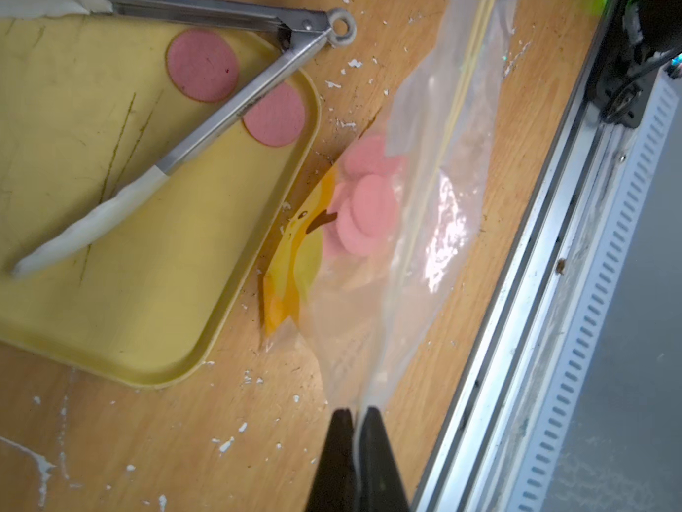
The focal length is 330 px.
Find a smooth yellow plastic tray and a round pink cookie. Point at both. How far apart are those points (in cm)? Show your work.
Smooth yellow plastic tray: pixel (41, 109), depth ≈ 19.4 cm
Round pink cookie: pixel (199, 58), depth ≈ 22.0 cm
Difference in the image plane ≈ 9.1 cm
Depth difference = 22.0 − 19.4 = 2.6 cm
Distance = √(difference in the image plane² + depth difference²) = √(9.1² + 2.6²) = 9.5 cm
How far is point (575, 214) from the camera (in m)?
0.331
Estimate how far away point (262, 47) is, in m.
0.231
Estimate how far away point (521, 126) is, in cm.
31.2
